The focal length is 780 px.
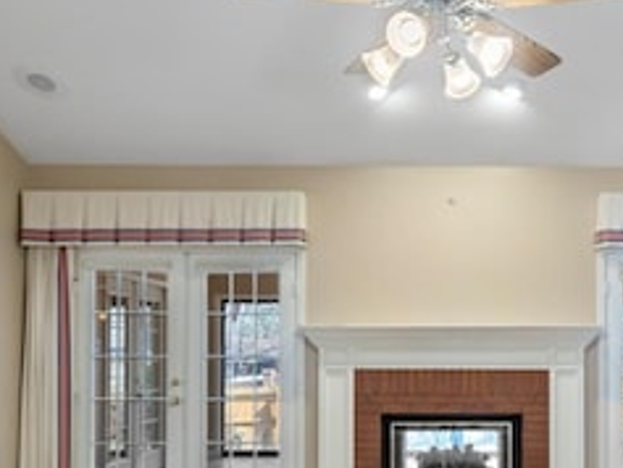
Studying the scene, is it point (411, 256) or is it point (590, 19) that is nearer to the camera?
point (590, 19)

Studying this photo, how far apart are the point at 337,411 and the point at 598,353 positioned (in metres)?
1.94

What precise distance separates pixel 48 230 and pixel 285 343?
72.8 inches

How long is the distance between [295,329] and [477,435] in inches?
60.1

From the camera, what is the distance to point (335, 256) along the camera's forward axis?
5776 millimetres

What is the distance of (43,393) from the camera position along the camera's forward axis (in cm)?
585

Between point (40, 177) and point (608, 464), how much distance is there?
463 cm

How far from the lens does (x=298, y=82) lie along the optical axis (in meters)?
5.16

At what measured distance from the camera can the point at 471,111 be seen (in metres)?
5.25

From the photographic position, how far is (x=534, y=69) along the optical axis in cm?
326

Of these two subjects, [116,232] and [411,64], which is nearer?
[411,64]

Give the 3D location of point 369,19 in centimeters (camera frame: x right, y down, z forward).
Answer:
(36, -119, 463)

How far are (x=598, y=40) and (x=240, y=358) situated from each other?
3.27 metres

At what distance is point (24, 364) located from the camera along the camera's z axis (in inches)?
233

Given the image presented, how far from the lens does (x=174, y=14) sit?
15.6 ft

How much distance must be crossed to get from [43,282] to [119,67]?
1.75 metres

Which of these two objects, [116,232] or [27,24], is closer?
[27,24]

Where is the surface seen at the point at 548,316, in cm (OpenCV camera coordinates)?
(173, 60, 543)

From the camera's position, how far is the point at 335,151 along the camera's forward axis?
5.73m

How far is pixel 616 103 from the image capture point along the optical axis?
16.2 ft

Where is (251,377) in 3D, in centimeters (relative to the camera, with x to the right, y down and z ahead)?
(-41, 106, 577)
